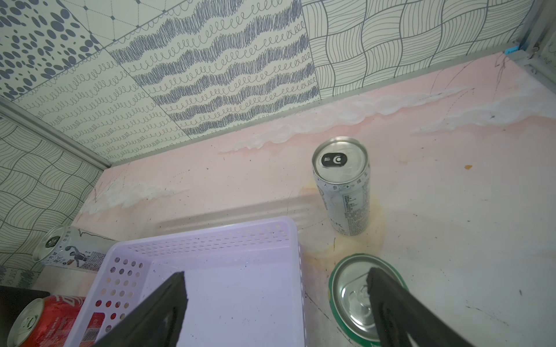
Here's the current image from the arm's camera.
Quick check: fingertips to the silver-white can at 340,158, along the approach axis, how far (m)? Round it. 0.12m
fingers to the red can at 43,324 how far
Give it in m. Round it. 0.40m
how far should the hand go to the side and up or down to be in front of the silver-white can at 340,158
Give it in m. Round it. 0.06m to the right; 0.01m up
How long is a straight line from the fingertips to the lilac basket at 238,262 (m)? Round it. 0.26m
